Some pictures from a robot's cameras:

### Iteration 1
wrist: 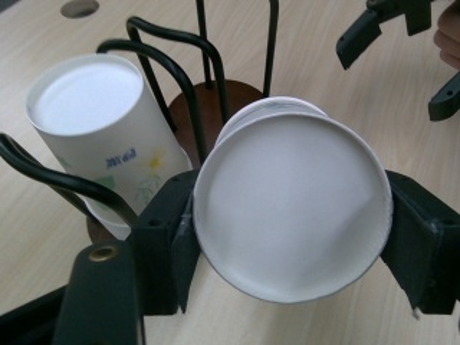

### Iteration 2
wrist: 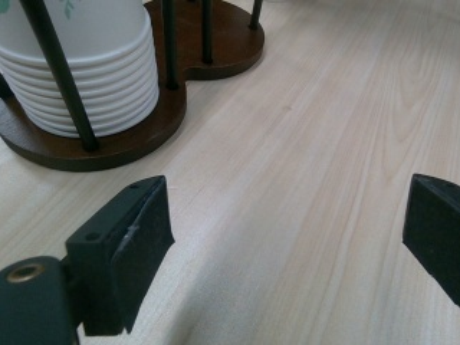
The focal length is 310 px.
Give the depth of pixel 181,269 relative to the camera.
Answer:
5.7 in.
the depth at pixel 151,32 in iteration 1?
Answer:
7.3 in.
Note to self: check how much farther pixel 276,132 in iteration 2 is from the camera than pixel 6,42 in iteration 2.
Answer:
2.6 in.
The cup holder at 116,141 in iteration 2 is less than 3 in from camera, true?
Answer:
Nope.
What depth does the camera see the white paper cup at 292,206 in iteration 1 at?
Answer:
3.2 in.
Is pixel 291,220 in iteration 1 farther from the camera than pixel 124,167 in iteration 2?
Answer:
Nope.
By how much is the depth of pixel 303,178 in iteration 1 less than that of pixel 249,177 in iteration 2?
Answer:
3.8 in.
